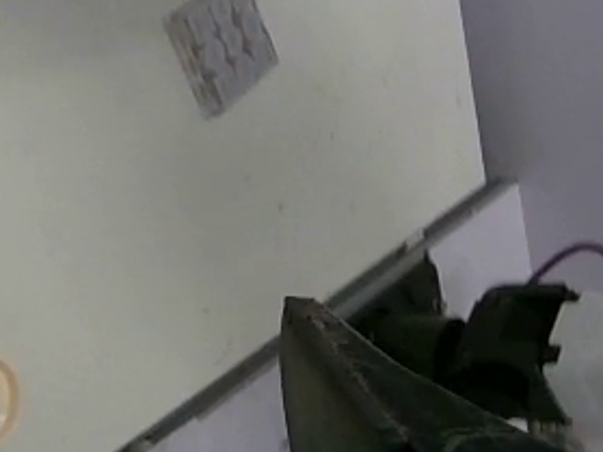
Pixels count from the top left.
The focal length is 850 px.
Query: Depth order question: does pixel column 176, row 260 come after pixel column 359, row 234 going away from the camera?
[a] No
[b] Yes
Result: a
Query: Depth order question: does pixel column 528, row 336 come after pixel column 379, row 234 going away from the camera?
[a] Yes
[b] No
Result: b
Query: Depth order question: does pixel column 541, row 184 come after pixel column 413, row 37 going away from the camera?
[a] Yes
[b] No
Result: a
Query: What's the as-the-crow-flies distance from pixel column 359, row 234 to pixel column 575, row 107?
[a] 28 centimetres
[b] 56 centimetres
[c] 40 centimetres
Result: a
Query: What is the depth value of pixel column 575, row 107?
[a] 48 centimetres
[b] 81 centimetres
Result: b
